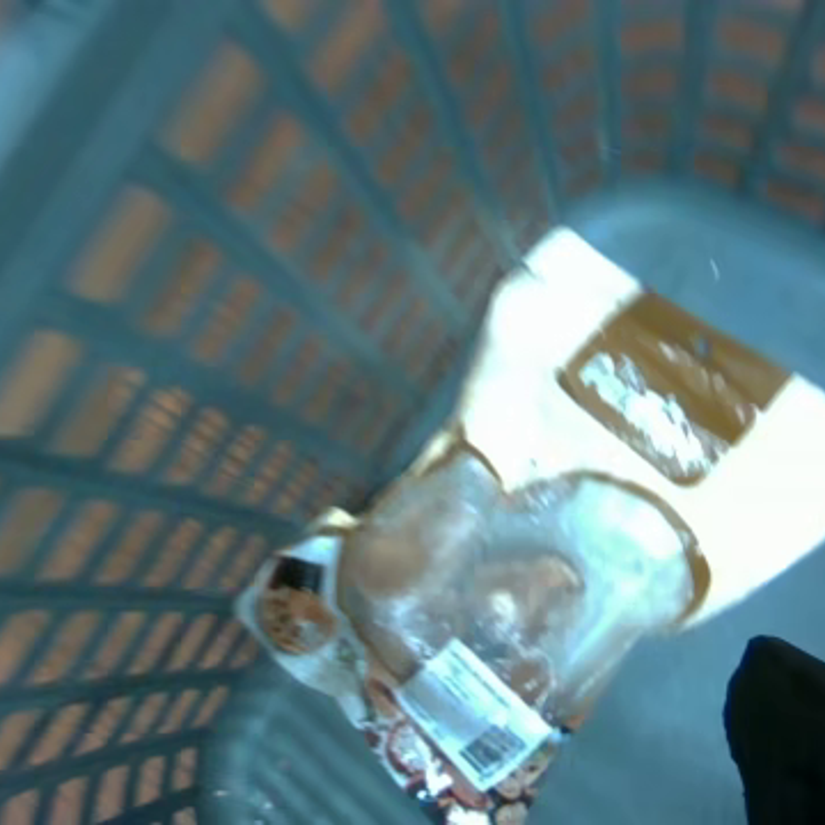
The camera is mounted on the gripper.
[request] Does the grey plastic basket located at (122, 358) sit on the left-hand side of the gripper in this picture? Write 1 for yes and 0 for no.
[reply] 1
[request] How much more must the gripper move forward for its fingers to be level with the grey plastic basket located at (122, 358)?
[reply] The along-axis distance from the fingertips to the grey plastic basket located at (122, 358) works out to 9.9 cm.
